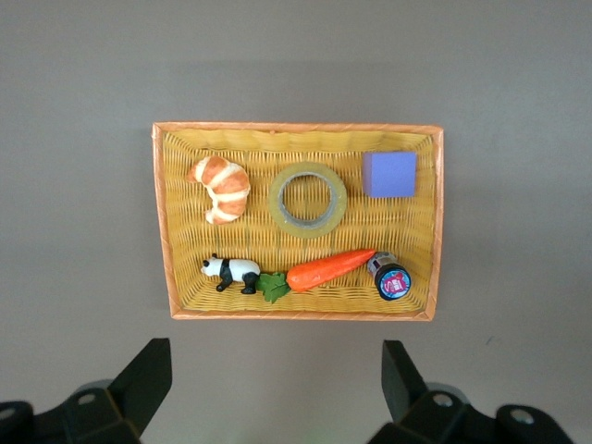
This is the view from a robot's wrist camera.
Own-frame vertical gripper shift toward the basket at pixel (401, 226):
up
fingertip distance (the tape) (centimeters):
35.7
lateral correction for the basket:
right
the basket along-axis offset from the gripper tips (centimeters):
40.4
